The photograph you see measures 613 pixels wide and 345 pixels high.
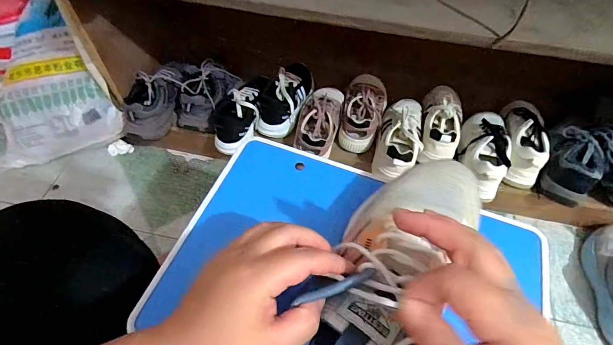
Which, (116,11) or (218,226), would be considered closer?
(218,226)

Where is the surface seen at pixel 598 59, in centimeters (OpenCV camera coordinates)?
(42.8, -16.6, 49.9)

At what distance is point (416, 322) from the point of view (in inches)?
6.77

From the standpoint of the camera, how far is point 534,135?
2.521 ft

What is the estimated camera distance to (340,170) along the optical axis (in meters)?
0.38

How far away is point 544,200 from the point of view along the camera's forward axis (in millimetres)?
784

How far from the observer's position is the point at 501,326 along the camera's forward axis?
0.15 meters

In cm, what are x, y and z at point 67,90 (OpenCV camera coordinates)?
(-55.9, -19.2, 79.8)

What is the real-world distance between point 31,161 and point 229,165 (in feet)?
2.48

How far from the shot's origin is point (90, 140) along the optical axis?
0.86 metres

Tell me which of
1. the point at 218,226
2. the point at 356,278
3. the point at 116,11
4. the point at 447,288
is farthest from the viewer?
the point at 116,11

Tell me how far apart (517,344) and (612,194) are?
0.82 meters

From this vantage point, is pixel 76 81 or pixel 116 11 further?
pixel 76 81

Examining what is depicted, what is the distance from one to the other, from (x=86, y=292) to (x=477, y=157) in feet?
2.39

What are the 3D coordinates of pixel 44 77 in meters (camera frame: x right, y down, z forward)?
(-0.603, -0.218, 0.786)

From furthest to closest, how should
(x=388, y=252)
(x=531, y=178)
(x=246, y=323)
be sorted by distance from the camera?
(x=531, y=178) > (x=388, y=252) > (x=246, y=323)

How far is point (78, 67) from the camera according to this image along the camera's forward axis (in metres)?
0.82

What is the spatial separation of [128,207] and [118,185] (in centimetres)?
7.5

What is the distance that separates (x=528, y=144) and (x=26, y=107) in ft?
3.73

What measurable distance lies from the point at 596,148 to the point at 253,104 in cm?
74.7

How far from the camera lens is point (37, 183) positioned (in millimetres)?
853

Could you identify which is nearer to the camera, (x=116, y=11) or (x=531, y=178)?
(x=116, y=11)

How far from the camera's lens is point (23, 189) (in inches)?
33.13
